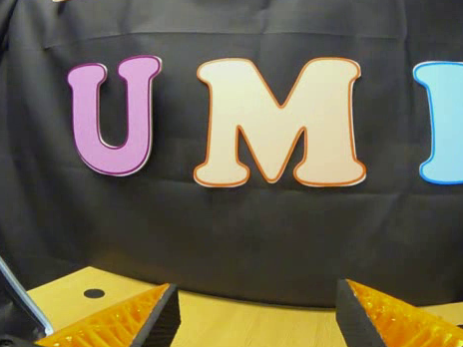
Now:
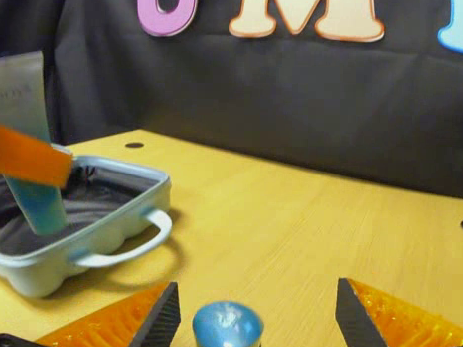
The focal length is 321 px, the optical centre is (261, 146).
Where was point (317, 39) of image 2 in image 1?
[295, 187]
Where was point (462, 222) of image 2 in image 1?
hidden
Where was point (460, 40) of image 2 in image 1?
[441, 172]
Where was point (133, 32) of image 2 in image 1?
[72, 165]
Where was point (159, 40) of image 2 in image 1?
[106, 178]
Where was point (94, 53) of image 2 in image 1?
[26, 179]
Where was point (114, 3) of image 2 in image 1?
[46, 121]
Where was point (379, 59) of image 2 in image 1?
[361, 202]
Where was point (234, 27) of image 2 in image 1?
[200, 175]
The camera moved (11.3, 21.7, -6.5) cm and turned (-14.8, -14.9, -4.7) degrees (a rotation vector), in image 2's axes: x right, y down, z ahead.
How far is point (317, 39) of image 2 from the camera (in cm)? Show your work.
In image 1: (295, 187)
Lens distortion: too large to triangulate
Depth by eye ~ 70.0 cm
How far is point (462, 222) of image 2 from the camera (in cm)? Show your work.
In image 1: hidden, so can't triangulate
Depth by eye ~ 54.0 cm
